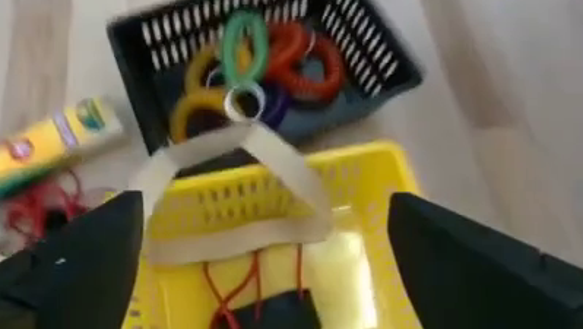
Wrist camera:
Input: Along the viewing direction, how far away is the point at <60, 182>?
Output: Depth: 28.8 centimetres.
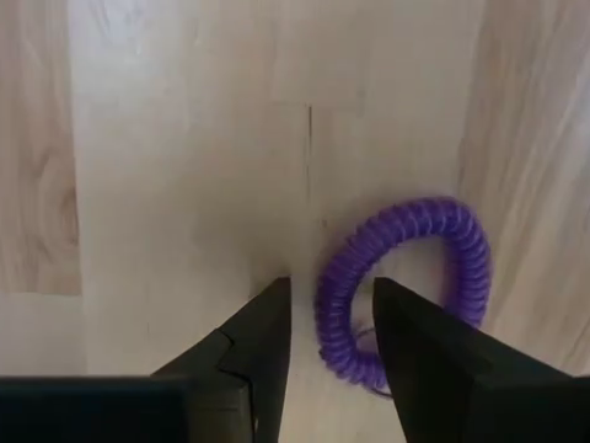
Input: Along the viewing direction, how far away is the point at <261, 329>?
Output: Depth: 7.3 centimetres.
